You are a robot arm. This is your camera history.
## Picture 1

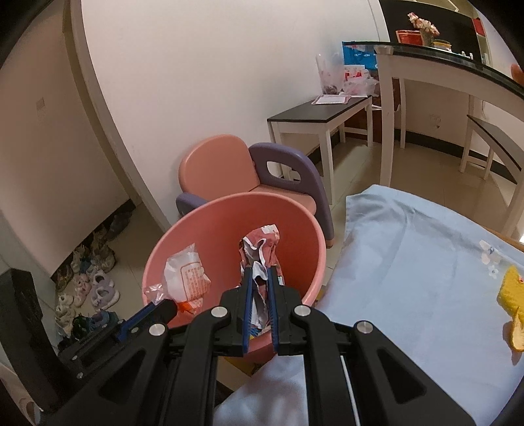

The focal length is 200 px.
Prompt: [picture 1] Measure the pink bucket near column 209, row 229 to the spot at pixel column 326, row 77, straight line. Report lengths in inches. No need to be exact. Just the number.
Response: 57

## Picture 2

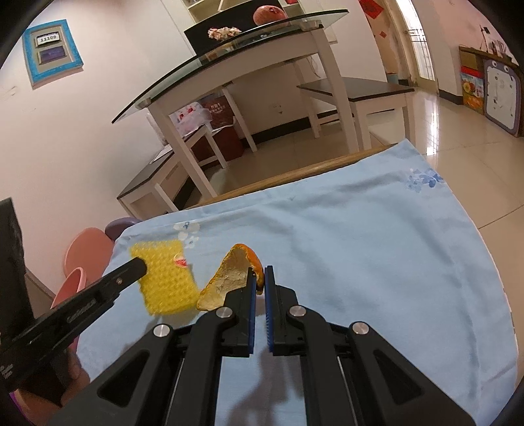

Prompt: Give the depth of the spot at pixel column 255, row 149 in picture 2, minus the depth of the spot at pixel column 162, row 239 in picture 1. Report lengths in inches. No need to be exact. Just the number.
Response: 57

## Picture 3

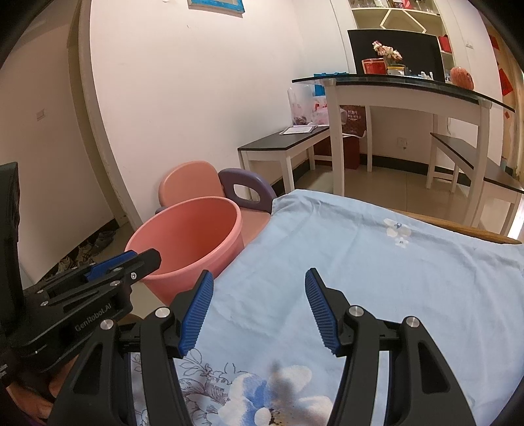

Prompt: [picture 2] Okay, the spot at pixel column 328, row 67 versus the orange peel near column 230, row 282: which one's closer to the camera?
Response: orange peel near column 230, row 282

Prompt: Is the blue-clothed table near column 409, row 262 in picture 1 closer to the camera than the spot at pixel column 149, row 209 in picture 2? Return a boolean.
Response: true

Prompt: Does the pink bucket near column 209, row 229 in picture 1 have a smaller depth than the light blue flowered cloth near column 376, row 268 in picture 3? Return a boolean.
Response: false

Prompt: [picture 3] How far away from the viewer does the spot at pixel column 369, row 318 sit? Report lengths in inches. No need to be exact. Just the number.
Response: 3

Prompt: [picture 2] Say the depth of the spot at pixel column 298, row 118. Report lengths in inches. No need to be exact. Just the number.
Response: 65

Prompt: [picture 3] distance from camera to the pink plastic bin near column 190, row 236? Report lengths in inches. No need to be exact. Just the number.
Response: 17

